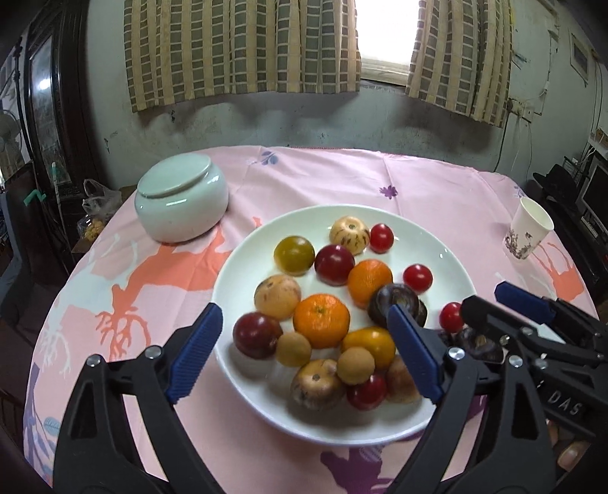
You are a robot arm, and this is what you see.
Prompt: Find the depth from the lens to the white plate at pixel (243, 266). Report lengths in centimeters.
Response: 22.9 cm

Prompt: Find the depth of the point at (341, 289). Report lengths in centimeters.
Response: 22.9 cm

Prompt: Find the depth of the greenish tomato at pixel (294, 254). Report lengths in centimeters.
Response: 22.4 cm

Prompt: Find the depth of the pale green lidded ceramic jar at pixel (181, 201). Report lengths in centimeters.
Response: 24.7 cm

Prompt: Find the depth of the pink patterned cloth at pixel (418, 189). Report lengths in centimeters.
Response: 35.7 cm

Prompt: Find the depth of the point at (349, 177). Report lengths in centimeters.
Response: 37.5 cm

